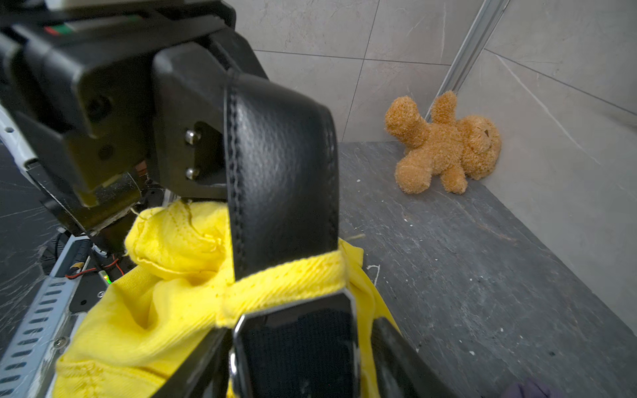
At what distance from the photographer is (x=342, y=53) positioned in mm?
537

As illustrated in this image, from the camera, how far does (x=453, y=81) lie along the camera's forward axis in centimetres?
62.4

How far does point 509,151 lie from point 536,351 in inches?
15.61

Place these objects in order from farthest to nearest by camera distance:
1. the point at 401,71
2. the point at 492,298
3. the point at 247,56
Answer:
the point at 401,71, the point at 492,298, the point at 247,56

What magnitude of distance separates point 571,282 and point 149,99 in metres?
0.638

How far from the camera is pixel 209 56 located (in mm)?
85

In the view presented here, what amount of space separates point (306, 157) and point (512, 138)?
657mm

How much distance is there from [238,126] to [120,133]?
0.049 m

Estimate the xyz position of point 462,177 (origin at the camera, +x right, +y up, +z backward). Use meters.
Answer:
(0.357, 0.046, -0.511)

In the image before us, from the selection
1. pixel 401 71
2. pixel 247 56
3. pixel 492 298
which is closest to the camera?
pixel 247 56

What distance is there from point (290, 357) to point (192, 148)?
3.15 inches

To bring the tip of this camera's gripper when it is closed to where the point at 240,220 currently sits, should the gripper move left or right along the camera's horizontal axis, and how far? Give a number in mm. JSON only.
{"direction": "left", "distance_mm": 21}

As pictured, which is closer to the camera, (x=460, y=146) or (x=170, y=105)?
(x=170, y=105)

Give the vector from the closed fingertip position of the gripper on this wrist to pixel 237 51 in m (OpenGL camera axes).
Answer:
(-0.031, 0.110, -0.001)

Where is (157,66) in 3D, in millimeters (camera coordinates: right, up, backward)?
(-50, 41, -75)

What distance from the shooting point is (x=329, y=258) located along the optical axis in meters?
0.074

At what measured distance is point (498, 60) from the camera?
20.99 inches

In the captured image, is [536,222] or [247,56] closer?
[247,56]

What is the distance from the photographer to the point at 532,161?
47.7 centimetres

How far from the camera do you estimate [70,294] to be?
28.1 centimetres

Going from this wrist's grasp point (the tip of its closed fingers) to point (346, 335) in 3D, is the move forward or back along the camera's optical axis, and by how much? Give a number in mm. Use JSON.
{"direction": "back", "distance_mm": 18}

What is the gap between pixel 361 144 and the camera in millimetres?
620

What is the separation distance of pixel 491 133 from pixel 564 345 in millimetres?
386

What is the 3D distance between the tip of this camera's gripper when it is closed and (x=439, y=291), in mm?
345

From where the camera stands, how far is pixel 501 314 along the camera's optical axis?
34.1 cm

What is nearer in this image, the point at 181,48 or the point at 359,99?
the point at 181,48

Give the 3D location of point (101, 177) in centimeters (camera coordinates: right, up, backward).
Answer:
(-8.0, 0.8, -8.7)
